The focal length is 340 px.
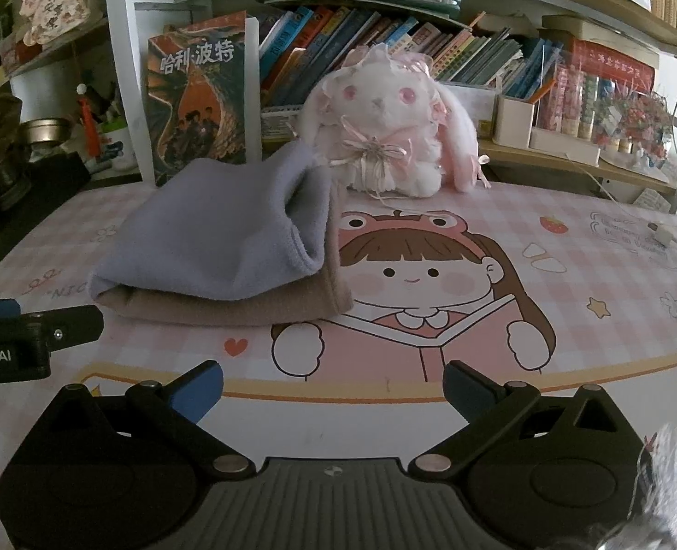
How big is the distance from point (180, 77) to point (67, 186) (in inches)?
12.66

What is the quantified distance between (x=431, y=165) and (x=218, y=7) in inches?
22.79

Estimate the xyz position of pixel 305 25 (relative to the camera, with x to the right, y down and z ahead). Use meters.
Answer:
(-0.046, -0.362, 0.402)

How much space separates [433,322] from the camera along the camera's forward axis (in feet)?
0.77

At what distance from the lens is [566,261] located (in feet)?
0.94

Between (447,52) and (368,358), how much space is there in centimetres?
44.8

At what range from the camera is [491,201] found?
38.0cm

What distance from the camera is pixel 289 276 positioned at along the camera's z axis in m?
0.20

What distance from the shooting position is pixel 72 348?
0.21 m

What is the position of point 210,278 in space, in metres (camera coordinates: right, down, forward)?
(-0.080, 0.002, 0.205)

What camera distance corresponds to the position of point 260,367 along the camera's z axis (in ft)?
0.68

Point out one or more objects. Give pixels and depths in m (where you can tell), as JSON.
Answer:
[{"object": "pink plush rabbit", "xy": [384, 127], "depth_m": 0.336}, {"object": "grey cloth", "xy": [214, 246], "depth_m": 0.222}, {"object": "tan cloth", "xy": [232, 306]}, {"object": "white cable", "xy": [656, 233]}]

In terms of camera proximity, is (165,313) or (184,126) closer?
(165,313)

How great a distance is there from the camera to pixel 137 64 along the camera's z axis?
0.36 metres

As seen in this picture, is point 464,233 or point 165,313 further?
point 464,233

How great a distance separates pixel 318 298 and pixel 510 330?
0.456 feet

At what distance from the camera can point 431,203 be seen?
37.2 cm

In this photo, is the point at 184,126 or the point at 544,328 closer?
the point at 544,328
